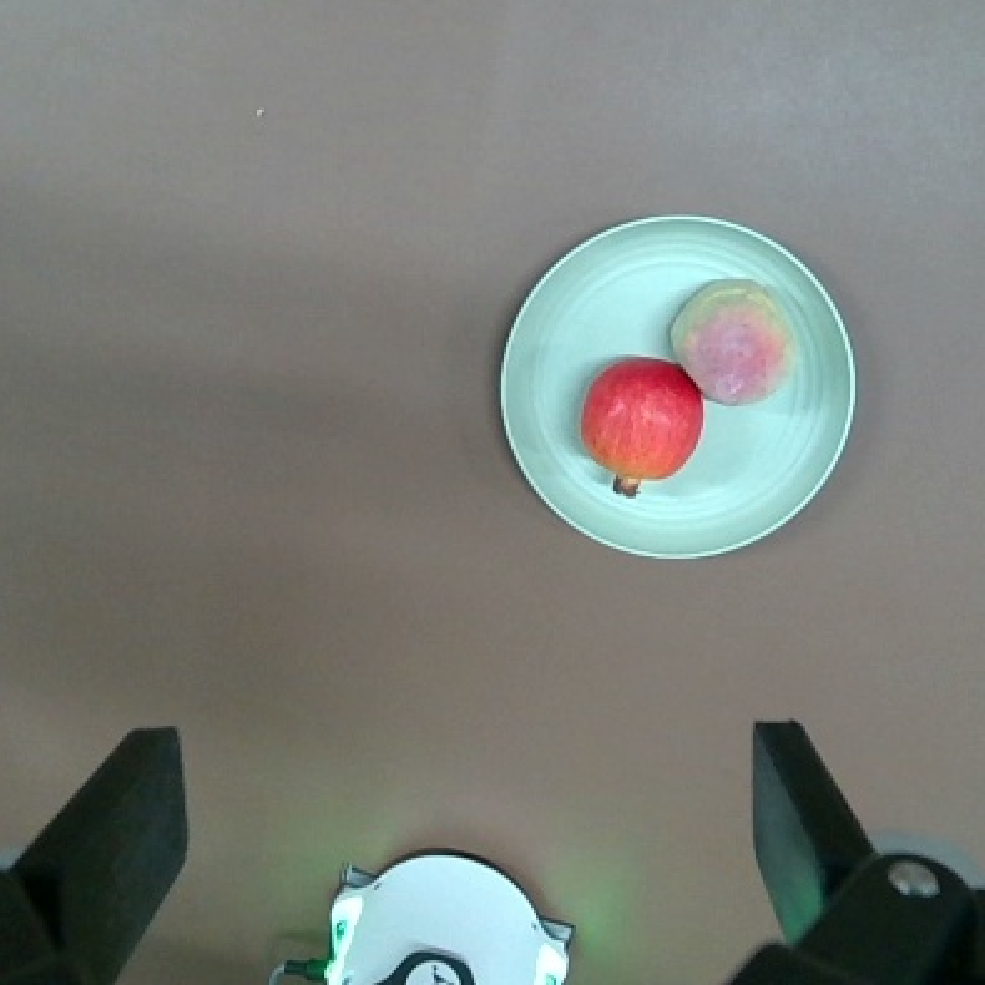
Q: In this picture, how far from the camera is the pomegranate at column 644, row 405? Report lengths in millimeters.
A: 583
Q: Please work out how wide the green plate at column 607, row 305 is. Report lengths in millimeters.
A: 228
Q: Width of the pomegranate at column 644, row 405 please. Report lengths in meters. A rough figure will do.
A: 0.08
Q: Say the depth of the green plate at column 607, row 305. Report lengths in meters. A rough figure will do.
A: 0.64
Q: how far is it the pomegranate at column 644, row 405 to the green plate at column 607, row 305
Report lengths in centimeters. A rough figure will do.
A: 9
